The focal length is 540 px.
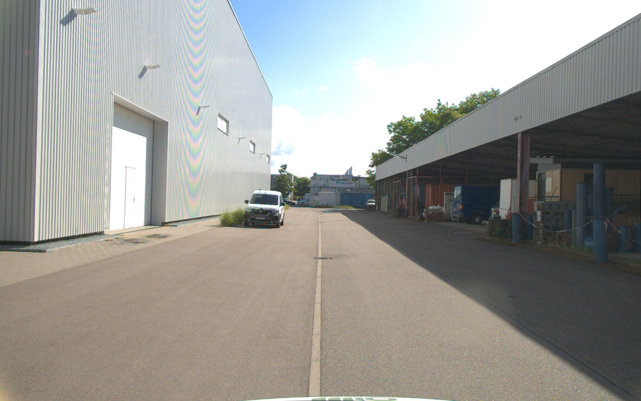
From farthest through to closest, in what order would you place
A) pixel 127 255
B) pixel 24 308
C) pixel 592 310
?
pixel 127 255 → pixel 592 310 → pixel 24 308

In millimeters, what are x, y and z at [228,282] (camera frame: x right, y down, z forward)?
(-1753, 1469, 9701)

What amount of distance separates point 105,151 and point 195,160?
39.7 feet

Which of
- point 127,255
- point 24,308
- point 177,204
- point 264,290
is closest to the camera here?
point 24,308

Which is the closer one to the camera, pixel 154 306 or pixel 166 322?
pixel 166 322

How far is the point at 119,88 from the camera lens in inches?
706

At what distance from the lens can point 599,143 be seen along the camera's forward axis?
31273 millimetres

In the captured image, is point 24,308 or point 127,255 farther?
point 127,255

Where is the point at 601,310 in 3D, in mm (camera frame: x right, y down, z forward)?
(3764, 1473, 7353)

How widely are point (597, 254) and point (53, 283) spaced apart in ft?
38.8

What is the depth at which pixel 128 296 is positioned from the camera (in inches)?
310

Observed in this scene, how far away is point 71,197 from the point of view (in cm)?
1474

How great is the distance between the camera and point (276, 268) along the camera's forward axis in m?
12.1

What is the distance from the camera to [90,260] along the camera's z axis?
11.5m

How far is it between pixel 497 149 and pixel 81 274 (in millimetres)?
35238

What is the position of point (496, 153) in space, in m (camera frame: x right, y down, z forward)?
(13.45, -3.31, 42.52)

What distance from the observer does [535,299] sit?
8.24 metres

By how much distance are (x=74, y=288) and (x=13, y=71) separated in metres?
7.17

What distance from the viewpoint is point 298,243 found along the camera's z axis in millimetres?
18912

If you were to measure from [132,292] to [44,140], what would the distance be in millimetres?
6955

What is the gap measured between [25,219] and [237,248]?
5594mm

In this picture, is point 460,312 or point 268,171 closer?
point 460,312

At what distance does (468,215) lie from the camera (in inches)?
1298
